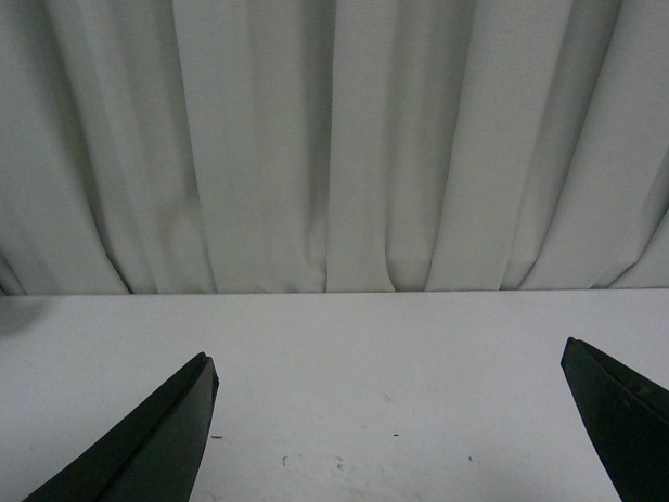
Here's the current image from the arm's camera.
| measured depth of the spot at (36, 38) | 16.0 in |
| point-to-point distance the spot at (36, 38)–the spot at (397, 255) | 17.0 in |
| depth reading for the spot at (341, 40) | 14.8 in |
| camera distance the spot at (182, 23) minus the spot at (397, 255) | -6.3 in |
